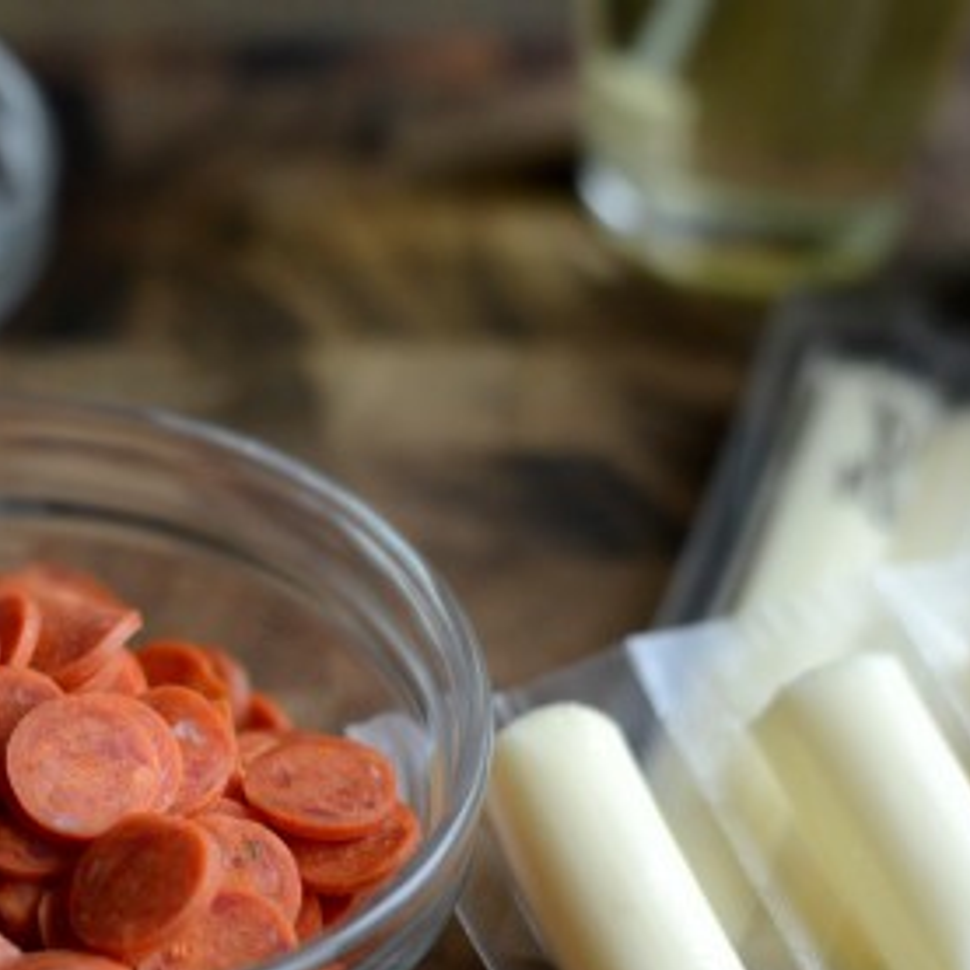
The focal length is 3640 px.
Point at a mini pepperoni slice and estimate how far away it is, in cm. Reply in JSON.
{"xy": [320, 786], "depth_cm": 43.2}
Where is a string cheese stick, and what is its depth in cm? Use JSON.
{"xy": [838, 477], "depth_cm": 49.8}
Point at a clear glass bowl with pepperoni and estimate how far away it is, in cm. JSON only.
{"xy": [5, 772], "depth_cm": 42.2}
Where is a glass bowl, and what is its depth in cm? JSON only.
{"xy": [187, 583], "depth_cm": 48.9}
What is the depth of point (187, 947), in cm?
41.1
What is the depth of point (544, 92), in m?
0.600
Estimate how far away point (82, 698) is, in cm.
42.6
